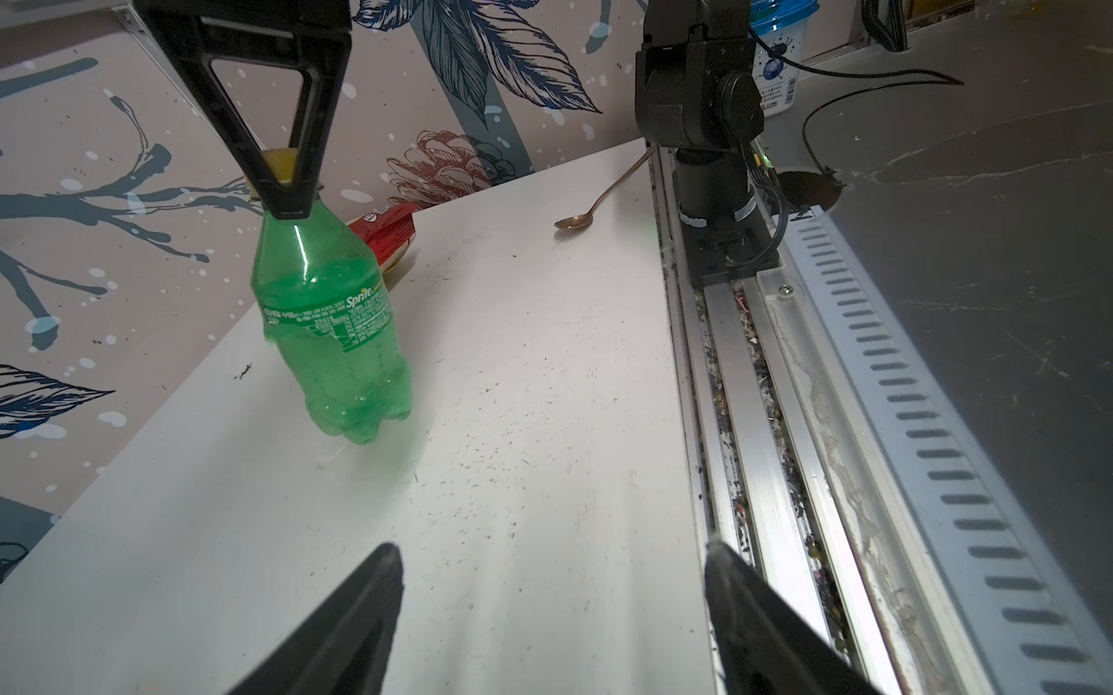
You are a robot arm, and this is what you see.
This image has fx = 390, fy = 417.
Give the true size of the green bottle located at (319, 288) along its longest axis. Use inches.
The object referred to as the green bottle located at (319, 288) is roughly 5.1 inches long.

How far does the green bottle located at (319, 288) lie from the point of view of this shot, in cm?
From the lens, the green bottle located at (319, 288) is about 19.7 centimeters away.

